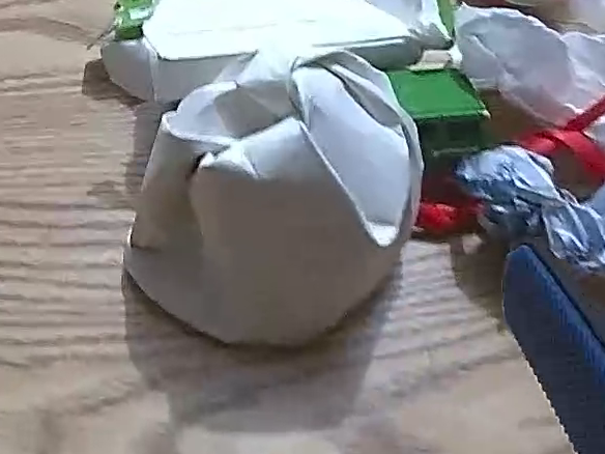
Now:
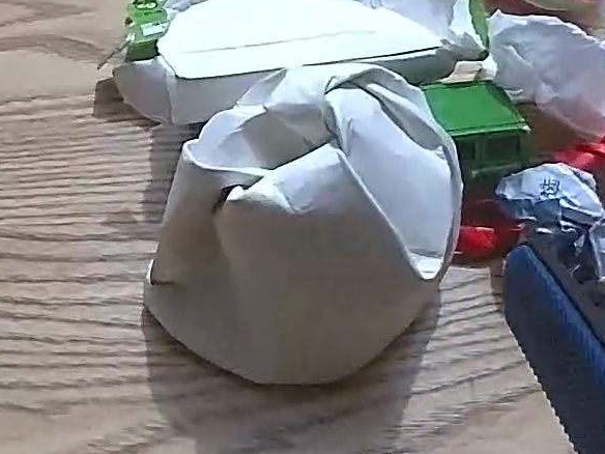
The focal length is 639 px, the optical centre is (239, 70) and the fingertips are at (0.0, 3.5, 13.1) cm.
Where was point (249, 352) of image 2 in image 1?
[219, 314]
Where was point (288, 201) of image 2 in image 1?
[254, 168]
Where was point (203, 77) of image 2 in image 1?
[184, 58]
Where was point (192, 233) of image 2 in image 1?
[168, 201]
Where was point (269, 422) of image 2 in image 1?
[238, 380]
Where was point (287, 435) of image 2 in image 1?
[254, 393]
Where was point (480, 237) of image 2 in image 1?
[440, 215]
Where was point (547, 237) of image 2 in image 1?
[503, 216]
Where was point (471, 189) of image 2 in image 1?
[432, 168]
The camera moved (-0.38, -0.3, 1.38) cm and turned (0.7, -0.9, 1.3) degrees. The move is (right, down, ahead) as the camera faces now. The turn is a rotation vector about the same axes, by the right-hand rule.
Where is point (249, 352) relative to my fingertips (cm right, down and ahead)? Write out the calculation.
Same point in image 1: (219, 314)
Lens distortion: too large to triangulate
Depth ≈ 14.3 cm
Right of the camera ≈ 0.2 cm
Down from the camera ≈ 6.8 cm
Offset = (right, down, depth) − fingertips = (0.2, 6.8, 14.3) − (0.0, 3.5, 13.1) = (0.2, 3.3, 1.2) cm
Between the fingers? no
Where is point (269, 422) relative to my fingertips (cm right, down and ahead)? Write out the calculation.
Same point in image 1: (238, 380)
Lens distortion: too large to triangulate
Depth ≈ 14.2 cm
Right of the camera ≈ 0.8 cm
Down from the camera ≈ 8.8 cm
Offset = (right, down, depth) − fingertips = (0.8, 8.8, 14.2) − (0.0, 3.5, 13.1) = (0.8, 5.3, 1.1) cm
Between the fingers? no
